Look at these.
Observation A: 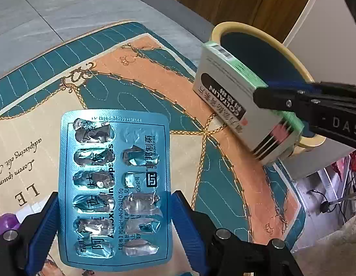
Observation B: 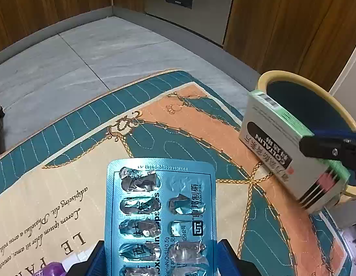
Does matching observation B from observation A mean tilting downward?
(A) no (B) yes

(A)

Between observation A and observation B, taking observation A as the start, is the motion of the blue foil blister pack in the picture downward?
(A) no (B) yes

(B)

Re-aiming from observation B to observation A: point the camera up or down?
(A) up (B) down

(B)

